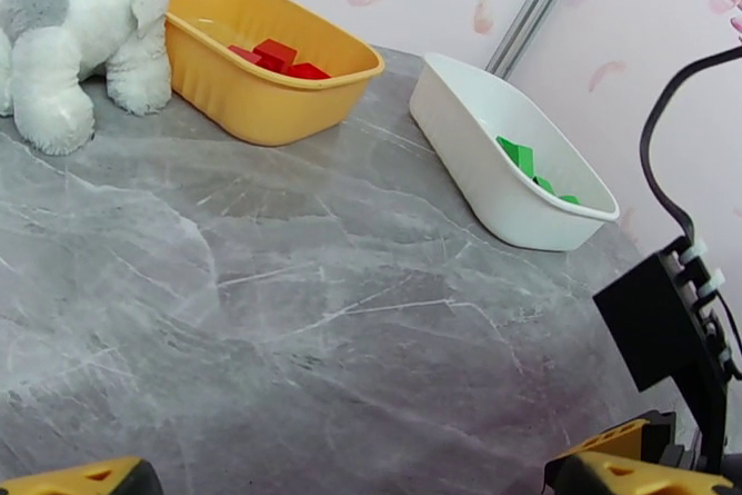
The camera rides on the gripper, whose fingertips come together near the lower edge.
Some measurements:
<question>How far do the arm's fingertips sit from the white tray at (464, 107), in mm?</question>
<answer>~351 mm</answer>
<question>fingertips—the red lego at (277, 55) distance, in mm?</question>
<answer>~372 mm</answer>
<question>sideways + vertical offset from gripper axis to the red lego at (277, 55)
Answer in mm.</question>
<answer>left by 74 mm, up by 68 mm</answer>
